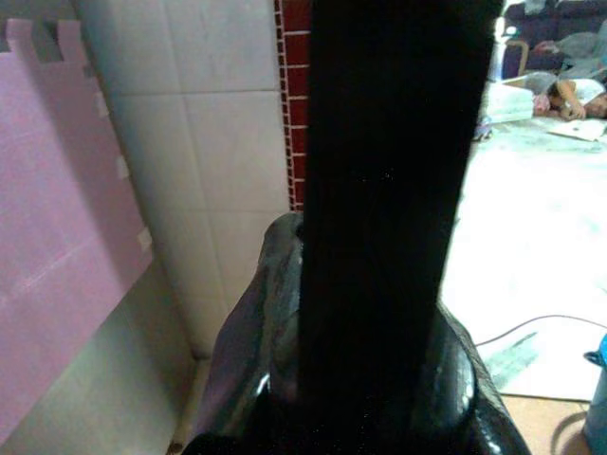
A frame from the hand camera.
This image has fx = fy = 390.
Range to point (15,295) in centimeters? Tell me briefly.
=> Roughly 45.1 cm.
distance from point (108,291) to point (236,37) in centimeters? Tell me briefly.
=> About 45.7 cm, straight-line.
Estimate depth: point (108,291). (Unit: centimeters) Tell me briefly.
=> Roughly 61.2 cm from the viewpoint.
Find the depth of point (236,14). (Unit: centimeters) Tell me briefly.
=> The camera is 61.5 cm from point (236,14).
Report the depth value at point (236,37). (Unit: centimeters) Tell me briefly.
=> Depth: 63.2 cm.
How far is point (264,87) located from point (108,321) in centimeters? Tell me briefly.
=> approx 46.3 cm
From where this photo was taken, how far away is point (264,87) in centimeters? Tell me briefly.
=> I'd say 66.2 cm.
